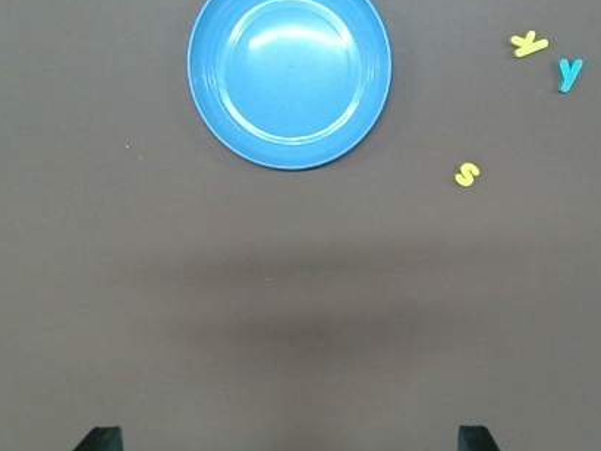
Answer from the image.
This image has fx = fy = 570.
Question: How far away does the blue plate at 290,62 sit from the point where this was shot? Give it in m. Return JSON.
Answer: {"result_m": 0.57}

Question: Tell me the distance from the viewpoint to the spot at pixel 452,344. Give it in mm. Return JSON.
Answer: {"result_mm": 626}

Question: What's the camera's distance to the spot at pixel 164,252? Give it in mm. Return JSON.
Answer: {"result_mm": 620}

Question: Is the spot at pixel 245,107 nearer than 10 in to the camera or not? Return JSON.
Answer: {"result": false}

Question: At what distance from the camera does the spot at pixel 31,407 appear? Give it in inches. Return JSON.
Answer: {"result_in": 26}

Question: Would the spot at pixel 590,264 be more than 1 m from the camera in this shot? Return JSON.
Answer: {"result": false}

